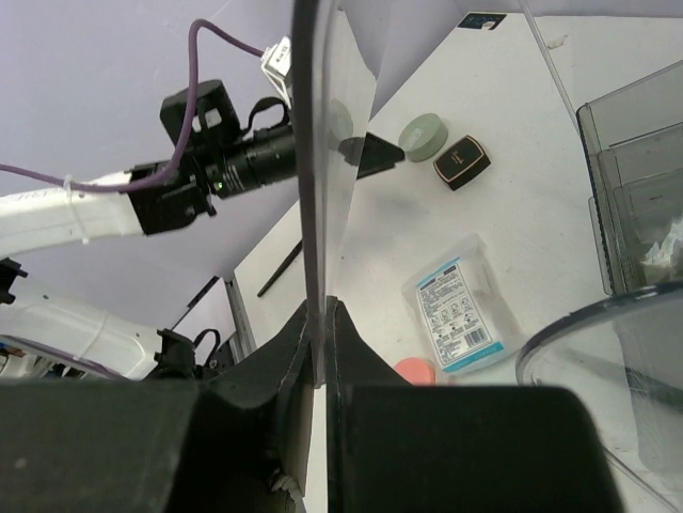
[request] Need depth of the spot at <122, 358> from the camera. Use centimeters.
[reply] 55.3 cm
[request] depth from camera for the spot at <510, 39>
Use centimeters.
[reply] 66.7 cm
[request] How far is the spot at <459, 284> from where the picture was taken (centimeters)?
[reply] 44.0 cm
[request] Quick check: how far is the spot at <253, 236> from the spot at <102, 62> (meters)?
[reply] 0.408 m
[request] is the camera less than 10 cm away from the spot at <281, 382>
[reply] Yes
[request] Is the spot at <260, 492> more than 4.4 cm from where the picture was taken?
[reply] Yes
